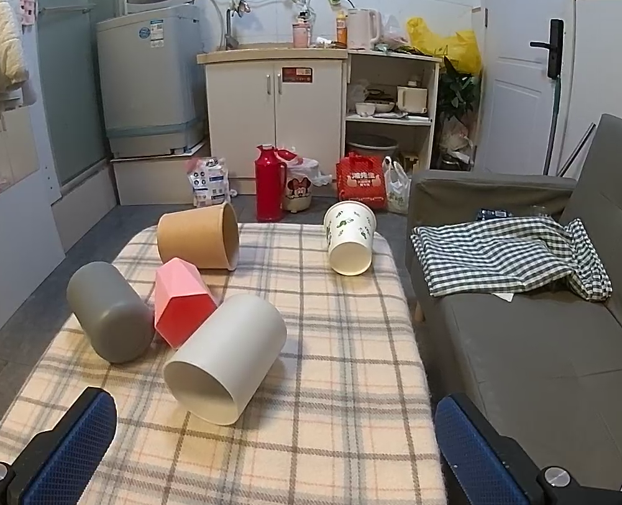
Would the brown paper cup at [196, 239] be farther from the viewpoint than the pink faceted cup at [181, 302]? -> Yes.
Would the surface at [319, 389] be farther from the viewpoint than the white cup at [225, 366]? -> Yes.
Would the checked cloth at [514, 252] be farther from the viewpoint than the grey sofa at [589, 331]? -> Yes.
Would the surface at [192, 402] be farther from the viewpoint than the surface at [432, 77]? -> No.
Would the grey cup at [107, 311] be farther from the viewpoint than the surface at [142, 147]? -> No.
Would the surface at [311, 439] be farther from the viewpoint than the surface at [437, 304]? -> No.
